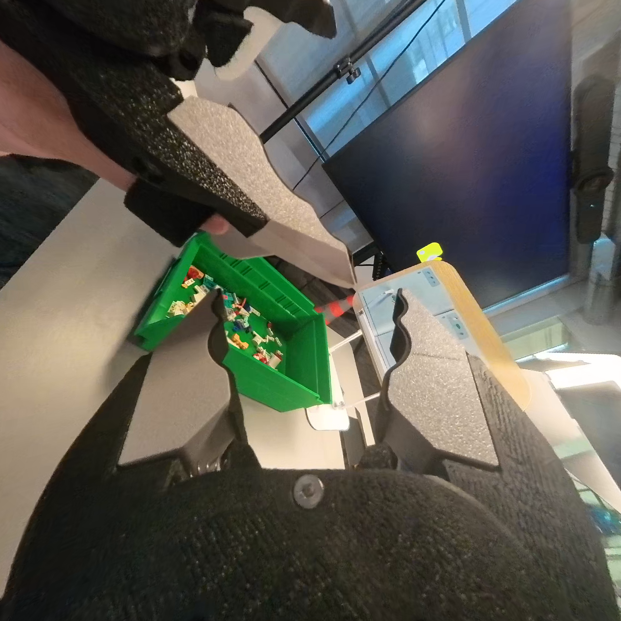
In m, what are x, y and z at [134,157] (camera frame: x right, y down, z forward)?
(-0.049, -0.043, 0.073)

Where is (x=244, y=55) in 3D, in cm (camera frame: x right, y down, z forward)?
(-3.8, -14.8, 15.1)

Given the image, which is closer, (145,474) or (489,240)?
(145,474)

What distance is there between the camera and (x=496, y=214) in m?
1.470

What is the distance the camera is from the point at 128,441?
0.205ft

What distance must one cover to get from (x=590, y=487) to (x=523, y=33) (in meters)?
1.405

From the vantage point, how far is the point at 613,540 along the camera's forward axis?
12.703ft

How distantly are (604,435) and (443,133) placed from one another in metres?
1.254

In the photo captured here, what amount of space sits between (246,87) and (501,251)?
88.09 inches

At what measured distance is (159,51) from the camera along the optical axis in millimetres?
72

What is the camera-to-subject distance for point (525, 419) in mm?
67

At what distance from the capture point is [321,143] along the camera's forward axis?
246.6 cm

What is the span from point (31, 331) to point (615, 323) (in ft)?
19.442

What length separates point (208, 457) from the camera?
0.221 ft

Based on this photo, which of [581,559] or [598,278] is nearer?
[581,559]

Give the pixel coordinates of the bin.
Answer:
(302, 376)

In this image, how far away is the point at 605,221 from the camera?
262.9cm

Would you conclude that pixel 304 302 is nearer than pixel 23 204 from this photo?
Yes
